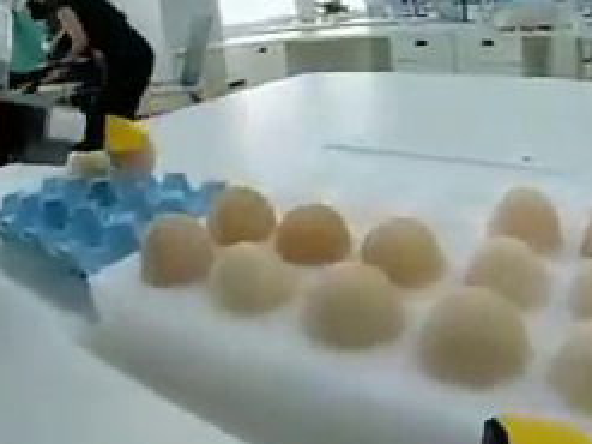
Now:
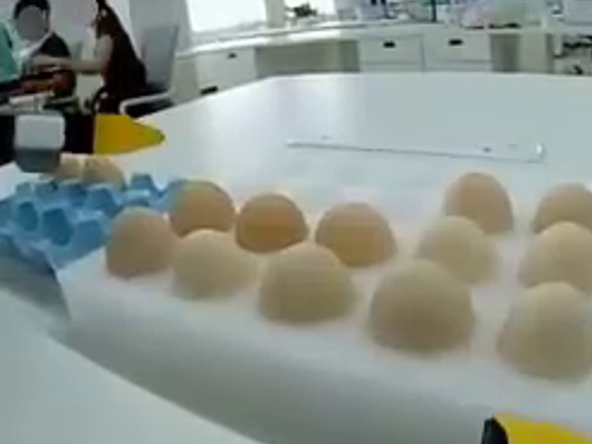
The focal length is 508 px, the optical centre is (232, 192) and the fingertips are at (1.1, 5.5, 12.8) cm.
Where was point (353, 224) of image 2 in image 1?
[401, 240]
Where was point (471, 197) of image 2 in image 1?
[521, 215]
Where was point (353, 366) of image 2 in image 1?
[402, 394]
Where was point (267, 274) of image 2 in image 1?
[310, 291]
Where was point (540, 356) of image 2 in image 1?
out of view
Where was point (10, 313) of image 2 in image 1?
[35, 316]
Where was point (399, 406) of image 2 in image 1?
[448, 439]
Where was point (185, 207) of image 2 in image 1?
[224, 214]
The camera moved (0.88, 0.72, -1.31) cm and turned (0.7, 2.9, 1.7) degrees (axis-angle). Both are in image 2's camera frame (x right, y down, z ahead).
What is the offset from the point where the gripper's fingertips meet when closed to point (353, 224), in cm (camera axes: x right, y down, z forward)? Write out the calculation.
Match in image 1: (401, 240)
Lens distortion: too large to triangulate
Estimated depth ≈ 25.1 cm
Right of the camera = (x - centre x) × depth / focal length = (353 - 232) × 25.1 / 508 = 6.0 cm
Down from the camera = (y - centre y) × depth / focal length = (224 - 192) × 25.1 / 508 = 1.6 cm
From the fingertips = (right, down, depth) - fingertips = (6.0, 1.6, 25.1) - (1.1, 5.5, 12.8) = (4.9, -3.9, 12.3) cm
Between the fingers? no
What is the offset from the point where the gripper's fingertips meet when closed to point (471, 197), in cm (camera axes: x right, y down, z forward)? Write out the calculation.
Match in image 1: (521, 215)
Lens distortion: too large to triangulate
Estimated depth ≈ 25.6 cm
Right of the camera ≈ 13.1 cm
Down from the camera ≈ 0.3 cm
From the fingertips = (right, down, depth) - fingertips = (13.1, 0.3, 25.6) - (1.1, 5.5, 12.8) = (12.0, -5.2, 12.8) cm
Between the fingers? no
